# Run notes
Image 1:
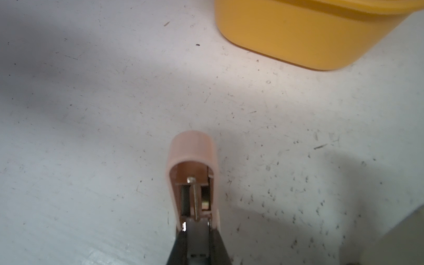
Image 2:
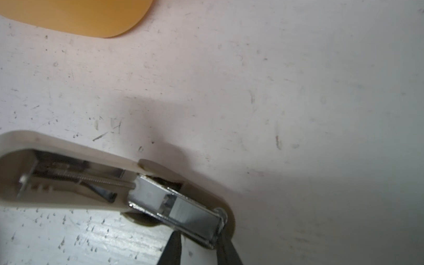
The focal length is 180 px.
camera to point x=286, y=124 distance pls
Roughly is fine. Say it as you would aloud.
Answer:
Twelve centimetres.
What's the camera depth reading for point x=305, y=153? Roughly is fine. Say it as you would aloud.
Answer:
Eleven centimetres.
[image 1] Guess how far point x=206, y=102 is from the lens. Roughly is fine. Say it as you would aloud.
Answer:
Sixteen centimetres.
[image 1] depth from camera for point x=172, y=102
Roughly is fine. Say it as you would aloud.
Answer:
Sixteen centimetres.
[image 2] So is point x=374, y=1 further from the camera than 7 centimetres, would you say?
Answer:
Yes.
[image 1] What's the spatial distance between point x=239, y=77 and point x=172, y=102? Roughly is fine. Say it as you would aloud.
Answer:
Seven centimetres.
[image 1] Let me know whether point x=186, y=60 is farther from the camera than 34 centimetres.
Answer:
No.
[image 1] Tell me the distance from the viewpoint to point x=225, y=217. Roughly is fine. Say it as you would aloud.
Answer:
Twelve centimetres.
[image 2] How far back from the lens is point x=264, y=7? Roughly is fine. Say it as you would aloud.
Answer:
Thirteen centimetres.
